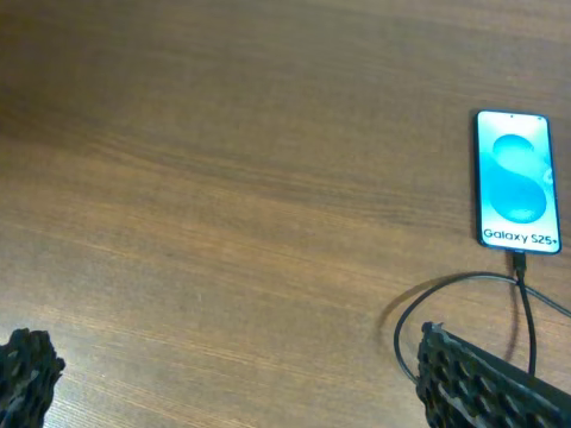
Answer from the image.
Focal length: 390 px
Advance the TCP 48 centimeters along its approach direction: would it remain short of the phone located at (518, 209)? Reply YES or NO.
NO

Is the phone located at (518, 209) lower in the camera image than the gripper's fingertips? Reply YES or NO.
NO

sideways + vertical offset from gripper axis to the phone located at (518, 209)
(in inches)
right 11.1 inches; down 3.7 inches

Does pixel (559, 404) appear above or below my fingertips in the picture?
below

